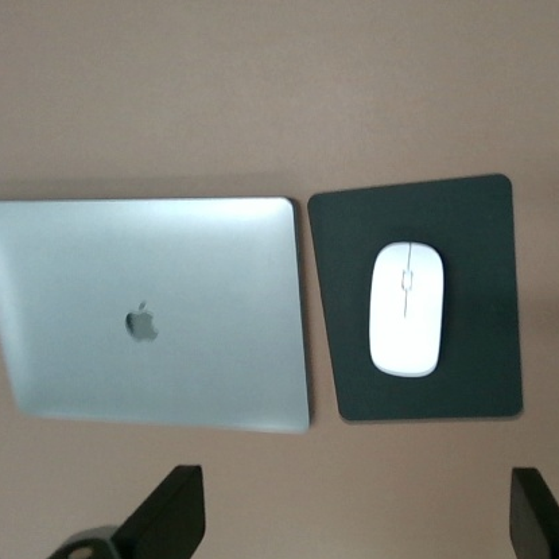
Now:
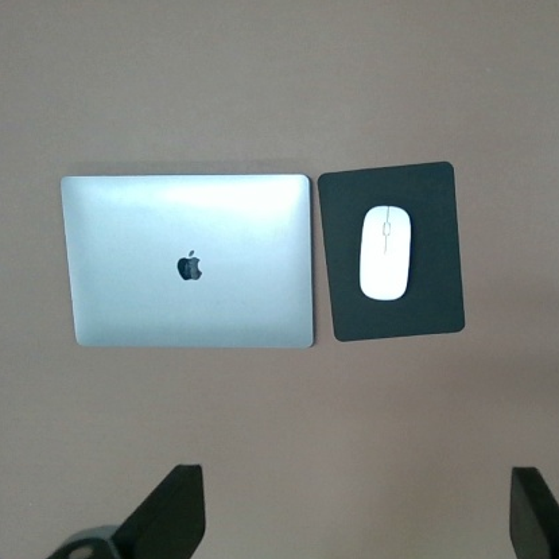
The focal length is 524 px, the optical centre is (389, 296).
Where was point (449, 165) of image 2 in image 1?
[503, 178]
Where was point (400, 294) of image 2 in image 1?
[429, 367]
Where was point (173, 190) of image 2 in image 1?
[110, 221]
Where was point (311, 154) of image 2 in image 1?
[301, 165]
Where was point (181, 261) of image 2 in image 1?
[130, 317]
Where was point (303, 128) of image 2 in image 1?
[284, 127]
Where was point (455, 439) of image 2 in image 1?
[505, 552]
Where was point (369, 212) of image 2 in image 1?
[383, 251]
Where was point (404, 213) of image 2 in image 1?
[434, 253]
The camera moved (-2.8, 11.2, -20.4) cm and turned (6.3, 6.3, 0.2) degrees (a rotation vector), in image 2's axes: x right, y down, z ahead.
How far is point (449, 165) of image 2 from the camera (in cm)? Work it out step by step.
In image 1: (503, 178)
Lens distortion: small
Without the rotation = (503, 178) rotated by (-6.3, -6.3, -0.2) degrees = (442, 239)
Parallax in y = 239 − 165 = 74 px
Pixels from centre = 239 − 296 = -57 px
Depth = (focal length × move down − pixels from centre × move ahead) ÷ parallax = (524 × 11.2 − (-57) × (-20.4)) ÷ 74 = (5868.8 − 1162.8) ÷ 74 = 4706 ÷ 74 = 63.6 cm
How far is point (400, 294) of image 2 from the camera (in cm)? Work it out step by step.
In image 1: (429, 367)
Lens distortion: small
Without the rotation = (429, 367) rotated by (-6.3, -6.3, -0.2) degrees = (372, 427)
Parallax in y = 427 − 294 = 133 px
Pixels from centre = 427 − 296 = 131 px
Depth = (focal length × move down − pixels from centre × move ahead) ÷ parallax = (524 × 11.2 − 131 × (-20.4)) ÷ 133 = (5868.8 − (-2672.4)) ÷ 133 = 8541.2 ÷ 133 = 64.2 cm
